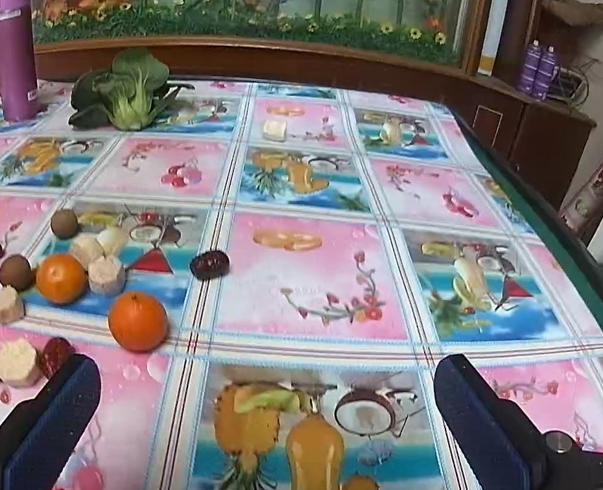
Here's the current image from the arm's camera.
<question>Tell me the distance from the viewpoint to the fruit-print oilcloth at (311, 256).
1) 30 centimeters 2) 141 centimeters 3) 84 centimeters 4) 50 centimeters</question>
<answer>1) 30 centimeters</answer>
<question>Which one is deeper in the image, the spot at pixel (349, 310) or the spot at pixel (506, 269)?
1) the spot at pixel (349, 310) 2) the spot at pixel (506, 269)</question>
<answer>2) the spot at pixel (506, 269)</answer>
<question>Which one is less deep in the scene, the spot at pixel (118, 312) or the spot at pixel (563, 107)?
1) the spot at pixel (563, 107) 2) the spot at pixel (118, 312)</question>
<answer>2) the spot at pixel (118, 312)</answer>
<question>Tell me which of the spot at pixel (510, 295) and the spot at pixel (410, 168) sits nearer to the lens.
1) the spot at pixel (410, 168) 2) the spot at pixel (510, 295)</question>
<answer>2) the spot at pixel (510, 295)</answer>
